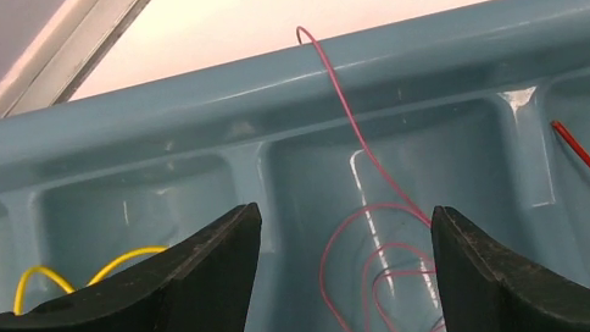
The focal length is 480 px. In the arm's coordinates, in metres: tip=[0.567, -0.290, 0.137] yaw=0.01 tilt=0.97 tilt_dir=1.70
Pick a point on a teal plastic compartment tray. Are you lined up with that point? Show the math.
Teal plastic compartment tray: pixel (455, 93)
Spot straight below the gripper: (387, 205)
Gap right in the picture: about 0.035 m
Gap up in the picture: about 0.046 m
Picture right, in the arm's axes = (cos(yaw), sin(yaw)) = (cos(0.01), sin(0.01)) = (1.000, 0.010)
Picture up, in the arm's axes = (-sin(yaw), cos(yaw)) = (-0.010, 1.000)
Move = gap right * picture right + gap up * picture up = 0.035 * (1.000, 0.010) + 0.046 * (-0.010, 1.000) = (0.035, 0.046) m
Goal = tip + move = (0.567, -0.290) + (0.035, 0.046) = (0.602, -0.244) m
Length of the move = sqrt(0.035^2 + 0.046^2) = 0.058 m
Lined up (within 0.02 m)? 0.058 >= 0.02, so no
